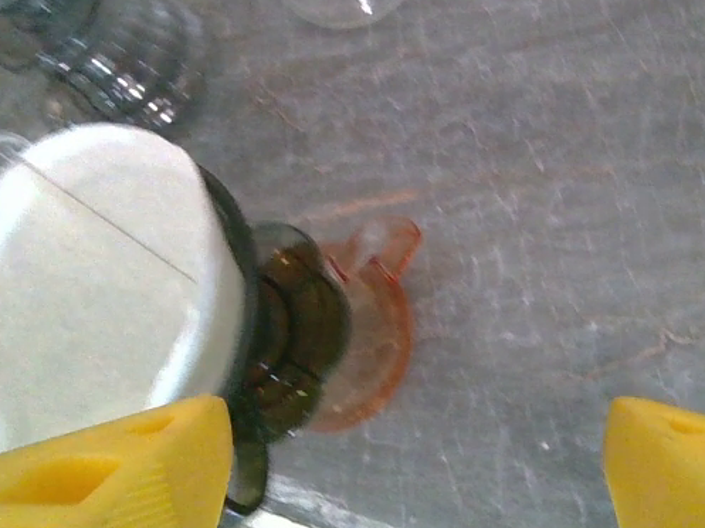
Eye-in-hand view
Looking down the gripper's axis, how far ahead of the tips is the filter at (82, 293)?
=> 3 inches forward.
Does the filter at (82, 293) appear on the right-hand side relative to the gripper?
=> no
